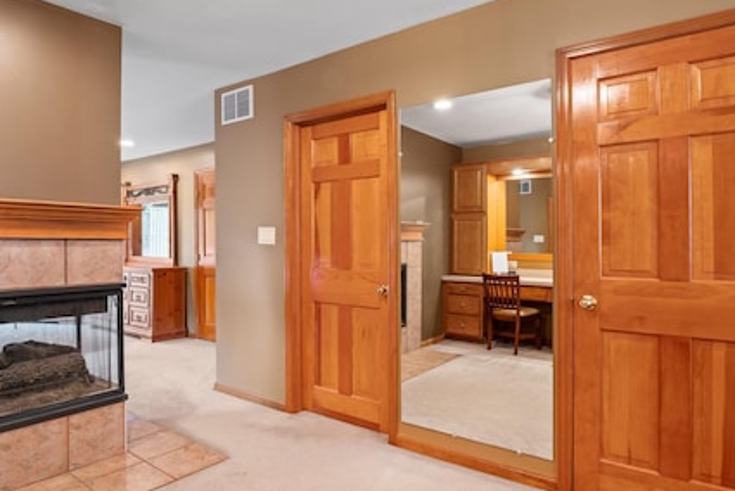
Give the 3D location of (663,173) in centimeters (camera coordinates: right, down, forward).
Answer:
(128, -31, 216)

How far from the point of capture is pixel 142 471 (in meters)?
2.54

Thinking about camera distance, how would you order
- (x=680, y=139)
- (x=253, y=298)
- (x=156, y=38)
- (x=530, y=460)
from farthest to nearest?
(x=253, y=298) > (x=156, y=38) > (x=530, y=460) > (x=680, y=139)

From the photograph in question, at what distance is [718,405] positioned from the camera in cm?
207

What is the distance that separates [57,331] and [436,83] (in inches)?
97.8

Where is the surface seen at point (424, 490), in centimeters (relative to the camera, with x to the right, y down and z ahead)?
(28, 120, 241)

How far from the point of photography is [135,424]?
3199mm

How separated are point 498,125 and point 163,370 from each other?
376 centimetres

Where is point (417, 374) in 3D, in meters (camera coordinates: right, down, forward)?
(0.32, 0.82, 3.12)

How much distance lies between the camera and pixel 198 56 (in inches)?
132

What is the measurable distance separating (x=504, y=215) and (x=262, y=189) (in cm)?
176

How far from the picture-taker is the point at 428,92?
2.83 metres

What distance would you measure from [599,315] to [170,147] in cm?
570

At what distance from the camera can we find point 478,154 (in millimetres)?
3072

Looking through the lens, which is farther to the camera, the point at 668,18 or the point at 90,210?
the point at 90,210

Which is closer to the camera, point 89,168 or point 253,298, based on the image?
point 89,168

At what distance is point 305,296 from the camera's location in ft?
11.5

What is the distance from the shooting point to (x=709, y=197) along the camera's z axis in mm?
2078

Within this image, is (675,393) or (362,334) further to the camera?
(362,334)

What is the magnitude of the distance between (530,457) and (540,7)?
2252 mm

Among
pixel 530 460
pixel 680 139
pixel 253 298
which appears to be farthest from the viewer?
pixel 253 298

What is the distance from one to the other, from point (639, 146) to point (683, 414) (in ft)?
3.88

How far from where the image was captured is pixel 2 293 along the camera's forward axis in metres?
2.30
